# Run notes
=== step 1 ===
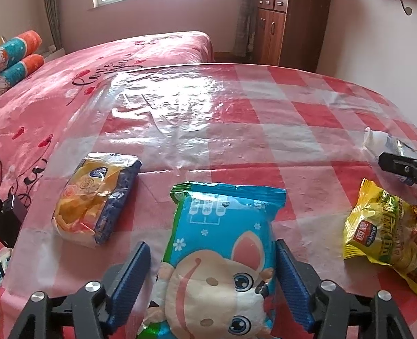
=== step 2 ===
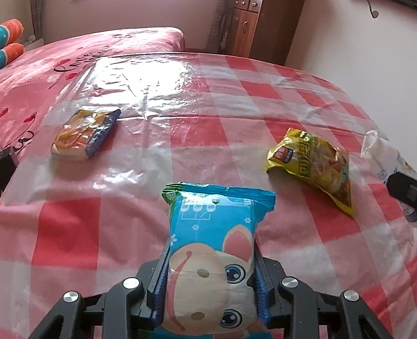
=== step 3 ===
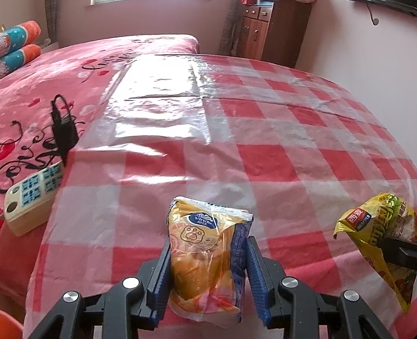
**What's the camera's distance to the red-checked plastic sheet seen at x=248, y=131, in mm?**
Somewhere near 245 millimeters.

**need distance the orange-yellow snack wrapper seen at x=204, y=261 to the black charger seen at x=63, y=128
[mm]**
The distance is about 273 millimeters.

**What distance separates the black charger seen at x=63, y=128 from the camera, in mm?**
The camera is 243 millimeters from the black charger seen at x=63, y=128.

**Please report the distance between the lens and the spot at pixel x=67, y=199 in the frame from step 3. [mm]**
Its depth is about 149 millimeters.

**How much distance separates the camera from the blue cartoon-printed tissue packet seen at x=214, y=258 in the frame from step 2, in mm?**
Somewhere near 88 millimeters.

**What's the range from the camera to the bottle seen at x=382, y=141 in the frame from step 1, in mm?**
About 169 millimeters.

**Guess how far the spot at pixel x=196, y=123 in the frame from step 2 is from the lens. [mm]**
Roughly 222 millimeters.

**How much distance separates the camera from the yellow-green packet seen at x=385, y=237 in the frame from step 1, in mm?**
101 millimeters or so.

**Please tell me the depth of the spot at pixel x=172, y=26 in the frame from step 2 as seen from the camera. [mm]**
2018 millimeters from the camera.

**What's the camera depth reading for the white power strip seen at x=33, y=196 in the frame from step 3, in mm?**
It's about 211 millimeters away.

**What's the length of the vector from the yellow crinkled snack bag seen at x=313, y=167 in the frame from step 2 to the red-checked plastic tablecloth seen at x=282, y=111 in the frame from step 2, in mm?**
~127 millimeters

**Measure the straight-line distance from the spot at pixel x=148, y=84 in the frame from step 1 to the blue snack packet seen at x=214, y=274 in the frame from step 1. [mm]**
Straight line: 268 millimeters.

